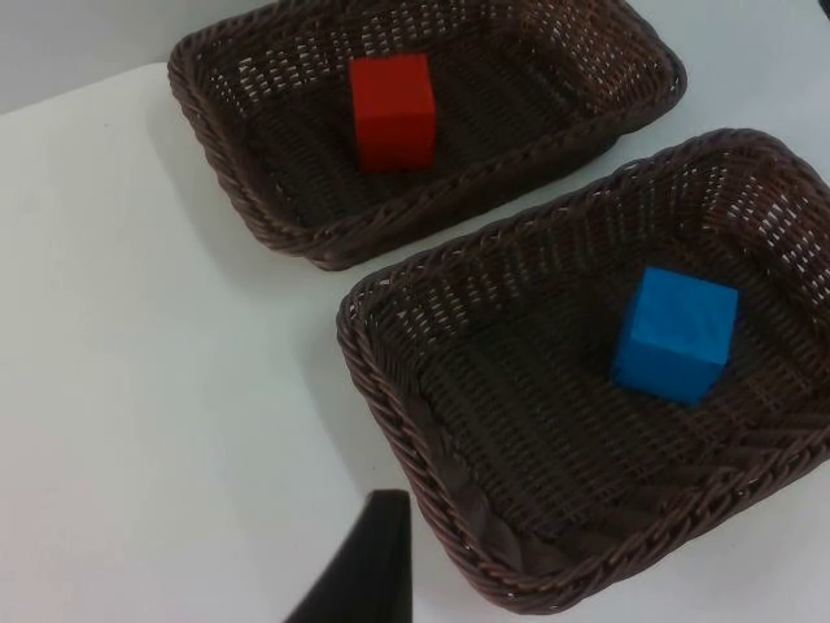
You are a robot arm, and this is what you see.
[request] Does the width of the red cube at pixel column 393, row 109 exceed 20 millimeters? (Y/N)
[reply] Y
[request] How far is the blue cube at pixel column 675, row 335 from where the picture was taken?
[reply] Around 413 millimeters
